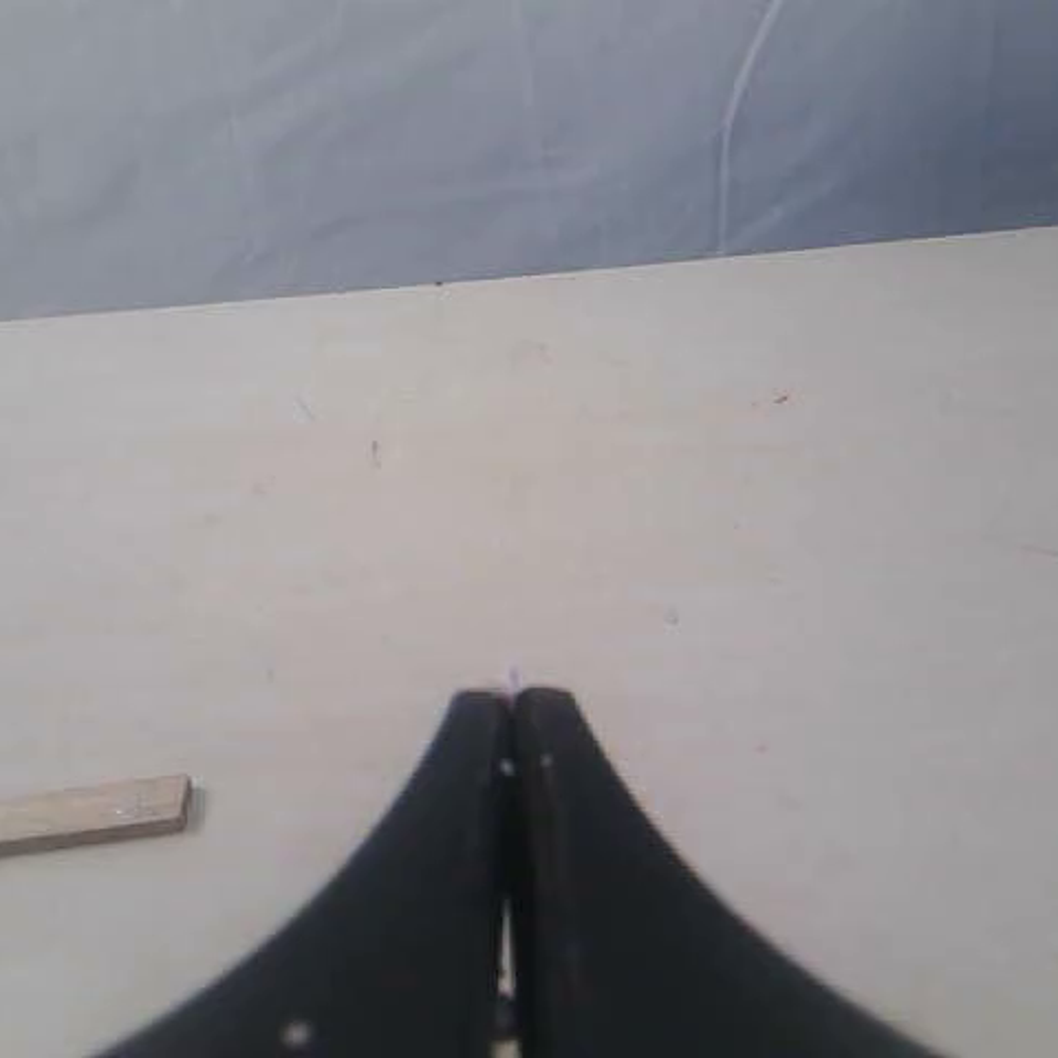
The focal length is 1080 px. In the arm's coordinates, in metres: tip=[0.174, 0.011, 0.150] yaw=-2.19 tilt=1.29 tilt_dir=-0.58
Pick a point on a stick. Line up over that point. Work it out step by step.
Stick: at (7, 821)
Where the gripper would land: below the image
Offset right in the image ≈ -0.184 m
Offset up in the image ≈ 0.141 m
Image right, in the arm's axes = (cos(yaw), sin(yaw)) = (cos(-2.19), sin(-2.19)) = (-0.580, -0.814)
Image up, in the arm's axes = (-sin(yaw), cos(yaw)) = (0.814, -0.580)
Move = offset right × image right + offset up × image up = -0.184 × (-0.580, -0.814) + 0.141 × (0.814, -0.580) = (0.221, 0.068) m
New position = tip + move = (0.174, 0.011) + (0.221, 0.068) = (0.395, 0.079) m
Length of the move = √(0.221² + 0.068²) = 0.231 m
Lined up before the move (within 0.02 m)? 0.231 ≥ 0.02, so no
